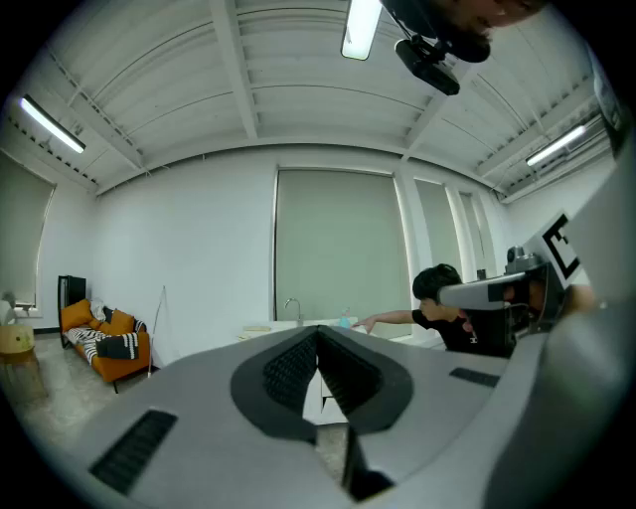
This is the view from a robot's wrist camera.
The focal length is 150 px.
Question: So how far away from us is pixel (371, 224) in this picture?
Answer: 172 cm.

Question: Check which of pixel (237, 215) and pixel (370, 239) is farther from the camera.
Answer: Pixel (370, 239).

Question: What depth would a depth sensor at the camera report for pixel (186, 324)?
Answer: 114 cm.

Question: What distance separates pixel (393, 194) from pixel (287, 245)?
Answer: 154 cm.

Question: How far from pixel (371, 224) is pixel (237, 215)?
Answer: 150 cm.

Question: For this image, is the camera closer to pixel (393, 194) or not, when compared with pixel (247, 257)?
Answer: No.

Question: I want to know how far pixel (287, 245) is from the camera.
Answer: 158 cm.

